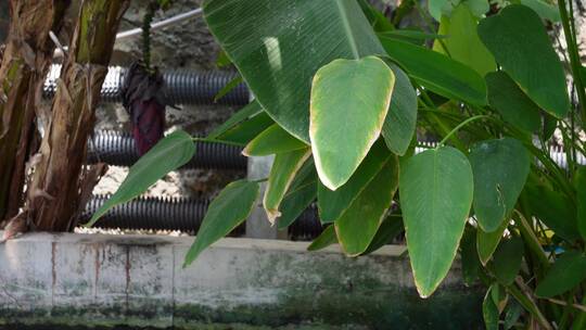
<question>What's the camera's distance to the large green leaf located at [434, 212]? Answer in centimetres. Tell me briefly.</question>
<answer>In camera coordinates, the large green leaf located at [434, 212] has a depth of 327.1cm.</answer>
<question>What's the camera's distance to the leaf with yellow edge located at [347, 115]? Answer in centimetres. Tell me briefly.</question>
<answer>In camera coordinates, the leaf with yellow edge located at [347, 115] has a depth of 311.1cm.</answer>
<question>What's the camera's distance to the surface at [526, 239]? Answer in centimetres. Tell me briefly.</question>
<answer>In camera coordinates, the surface at [526, 239] has a depth of 417.3cm.</answer>
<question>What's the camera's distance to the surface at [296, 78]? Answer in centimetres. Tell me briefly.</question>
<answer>In camera coordinates, the surface at [296, 78] has a depth of 337.4cm.</answer>
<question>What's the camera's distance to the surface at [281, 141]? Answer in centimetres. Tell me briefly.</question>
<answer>In camera coordinates, the surface at [281, 141] has a depth of 368.2cm.</answer>
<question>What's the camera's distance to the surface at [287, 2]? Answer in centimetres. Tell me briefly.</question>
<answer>In camera coordinates, the surface at [287, 2] has a depth of 354.2cm.</answer>
